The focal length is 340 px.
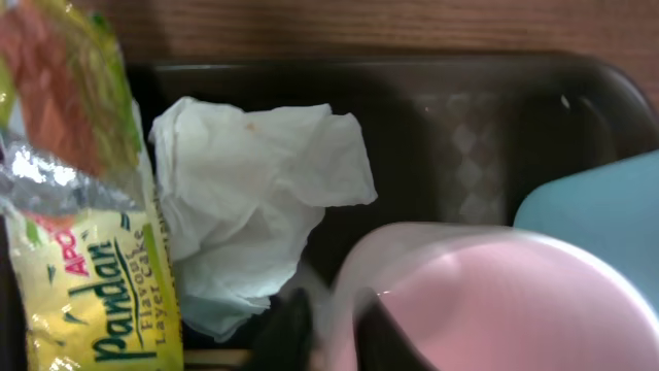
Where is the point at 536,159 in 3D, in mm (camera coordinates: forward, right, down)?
(175, 108, -14)

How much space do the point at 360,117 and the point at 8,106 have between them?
4.81 inches

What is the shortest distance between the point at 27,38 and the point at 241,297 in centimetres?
10.4

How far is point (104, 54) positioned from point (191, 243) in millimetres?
67

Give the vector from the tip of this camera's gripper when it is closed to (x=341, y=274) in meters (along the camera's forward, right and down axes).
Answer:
(0.053, 0.005, 0.005)

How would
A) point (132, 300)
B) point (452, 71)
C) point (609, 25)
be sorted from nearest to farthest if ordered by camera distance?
1. point (132, 300)
2. point (452, 71)
3. point (609, 25)

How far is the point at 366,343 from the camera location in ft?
0.214

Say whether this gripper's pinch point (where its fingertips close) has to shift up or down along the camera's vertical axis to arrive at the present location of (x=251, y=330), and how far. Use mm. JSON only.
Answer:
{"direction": "down", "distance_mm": 28}

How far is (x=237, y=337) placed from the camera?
14.0 cm

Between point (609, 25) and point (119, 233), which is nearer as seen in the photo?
point (119, 233)

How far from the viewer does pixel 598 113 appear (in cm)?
18.4

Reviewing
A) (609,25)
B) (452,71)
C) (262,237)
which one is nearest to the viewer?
(262,237)

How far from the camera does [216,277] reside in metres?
0.129

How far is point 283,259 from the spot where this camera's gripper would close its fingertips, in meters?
0.042

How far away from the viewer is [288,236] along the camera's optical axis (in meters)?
0.132

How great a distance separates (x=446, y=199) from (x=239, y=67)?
115 mm

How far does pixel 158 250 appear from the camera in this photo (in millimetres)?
112

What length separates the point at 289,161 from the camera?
0.133 metres

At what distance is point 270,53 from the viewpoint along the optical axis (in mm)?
156

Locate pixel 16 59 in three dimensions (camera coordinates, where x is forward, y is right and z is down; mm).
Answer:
(74, -70, -28)

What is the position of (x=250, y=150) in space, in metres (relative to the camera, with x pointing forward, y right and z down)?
(0.129, -0.031, -0.013)

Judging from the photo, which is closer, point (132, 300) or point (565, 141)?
point (132, 300)

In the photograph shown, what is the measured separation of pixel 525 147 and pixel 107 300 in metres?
0.197

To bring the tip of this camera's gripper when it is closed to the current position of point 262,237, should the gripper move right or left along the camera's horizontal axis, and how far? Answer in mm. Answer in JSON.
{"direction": "left", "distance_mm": 26}

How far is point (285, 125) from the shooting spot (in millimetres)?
133

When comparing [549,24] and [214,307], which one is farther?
[549,24]
